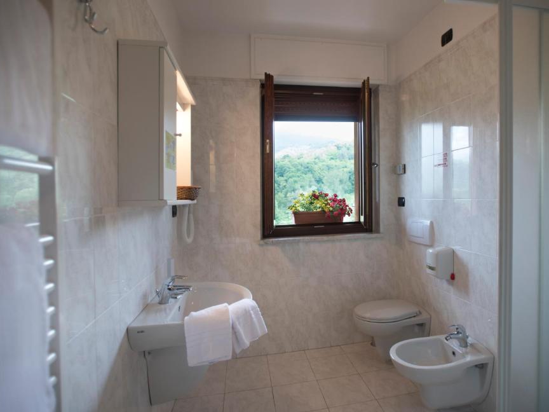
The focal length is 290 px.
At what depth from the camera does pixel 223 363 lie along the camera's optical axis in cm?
234

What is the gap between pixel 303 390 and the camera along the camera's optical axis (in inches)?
77.3

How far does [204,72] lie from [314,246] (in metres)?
1.71

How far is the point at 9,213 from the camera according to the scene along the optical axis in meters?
0.45

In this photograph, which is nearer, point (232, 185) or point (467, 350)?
point (467, 350)

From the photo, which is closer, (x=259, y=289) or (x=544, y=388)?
(x=544, y=388)

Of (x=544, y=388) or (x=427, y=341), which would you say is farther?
(x=427, y=341)

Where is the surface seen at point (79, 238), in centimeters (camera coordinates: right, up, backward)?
(-60, -10, -92)

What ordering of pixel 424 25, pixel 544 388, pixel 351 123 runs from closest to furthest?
1. pixel 544 388
2. pixel 424 25
3. pixel 351 123

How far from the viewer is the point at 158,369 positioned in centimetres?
145

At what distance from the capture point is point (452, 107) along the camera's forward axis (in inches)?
74.6

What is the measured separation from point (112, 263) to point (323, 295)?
181cm

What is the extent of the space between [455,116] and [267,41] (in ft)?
5.22

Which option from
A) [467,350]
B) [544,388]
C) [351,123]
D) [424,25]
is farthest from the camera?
[351,123]

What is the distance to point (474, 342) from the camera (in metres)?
1.72

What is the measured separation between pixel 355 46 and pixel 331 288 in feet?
7.04

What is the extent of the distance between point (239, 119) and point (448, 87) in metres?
1.57

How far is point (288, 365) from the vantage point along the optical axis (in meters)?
2.26

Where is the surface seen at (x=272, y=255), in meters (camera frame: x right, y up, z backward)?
(-0.01, -0.42, -2.44)

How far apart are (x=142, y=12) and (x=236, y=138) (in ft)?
3.53

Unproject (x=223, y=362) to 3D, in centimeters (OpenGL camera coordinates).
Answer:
(-40, -127, -235)

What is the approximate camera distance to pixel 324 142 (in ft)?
8.87

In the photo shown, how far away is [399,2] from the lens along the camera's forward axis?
6.62ft
